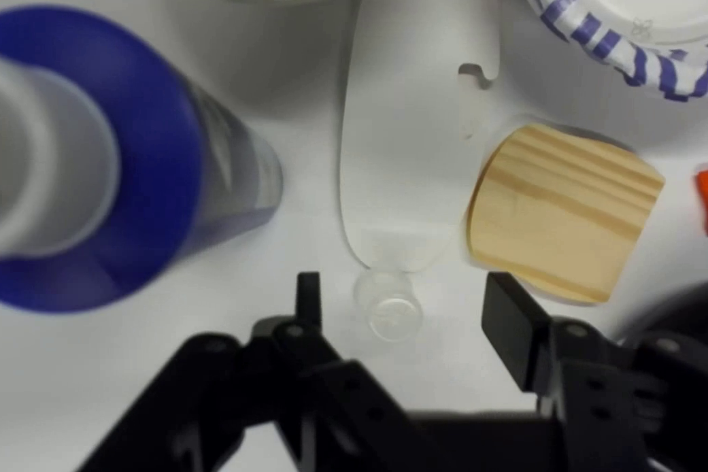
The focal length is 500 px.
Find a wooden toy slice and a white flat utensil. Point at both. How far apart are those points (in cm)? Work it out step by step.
Wooden toy slice: pixel (566, 215), depth ≈ 21.0 cm
White flat utensil: pixel (416, 150), depth ≈ 21.1 cm
Offset in the image plane ≈ 6.8 cm
Depth offset = 21.1 - 21.0 = 0.1 cm
Total distance = sqrt(offset in the image plane^2 + depth offset^2) = sqrt(6.8^2 + 0.1^2) = 6.8 cm
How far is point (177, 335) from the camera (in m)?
0.227
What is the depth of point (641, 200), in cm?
20.7
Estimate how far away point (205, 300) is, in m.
0.224
